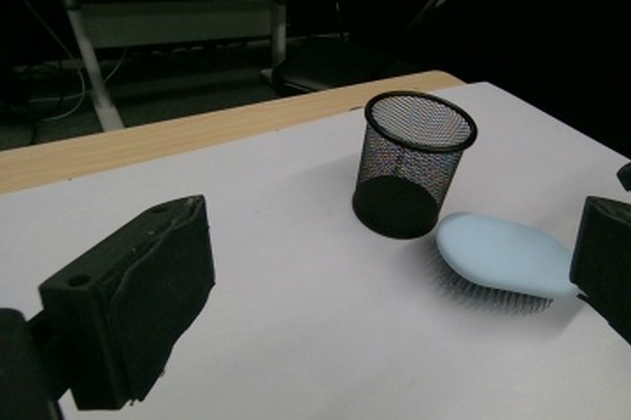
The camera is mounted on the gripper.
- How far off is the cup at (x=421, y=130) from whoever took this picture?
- 34.1 cm, roughly.
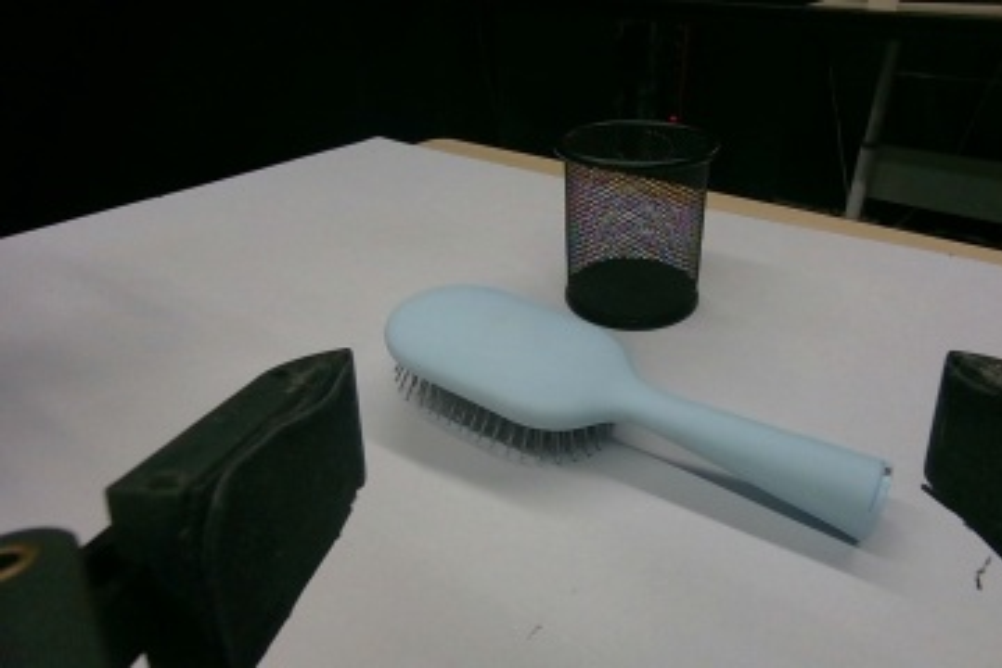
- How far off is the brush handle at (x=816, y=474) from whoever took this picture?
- 21.7 cm, roughly.
